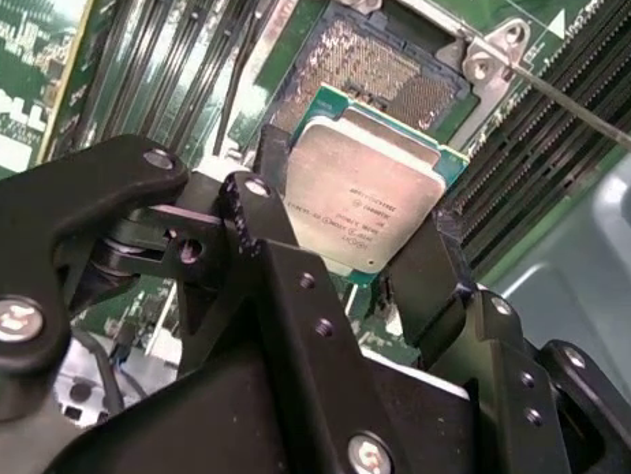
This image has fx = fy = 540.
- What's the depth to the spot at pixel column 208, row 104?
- 16.9 centimeters
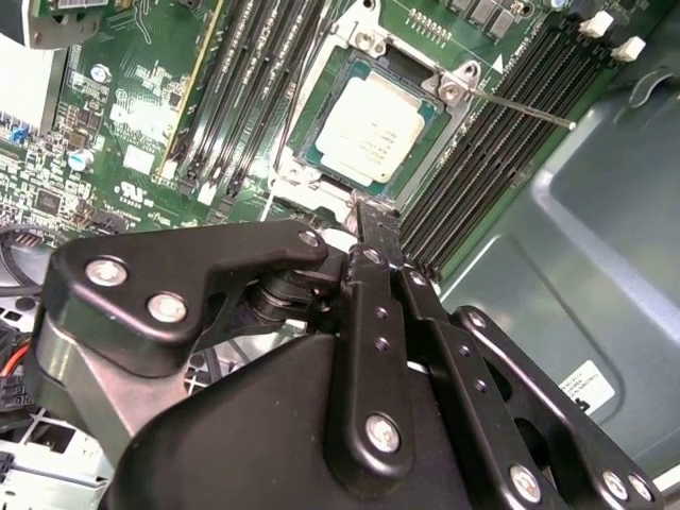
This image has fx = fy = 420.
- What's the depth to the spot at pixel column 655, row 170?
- 16.7 centimeters
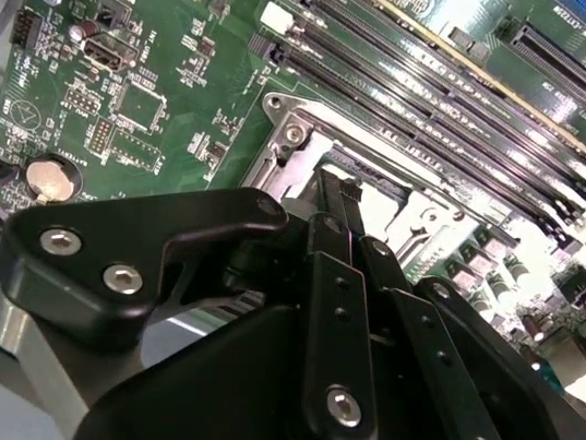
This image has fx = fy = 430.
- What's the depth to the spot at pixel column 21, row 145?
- 18.4 centimeters
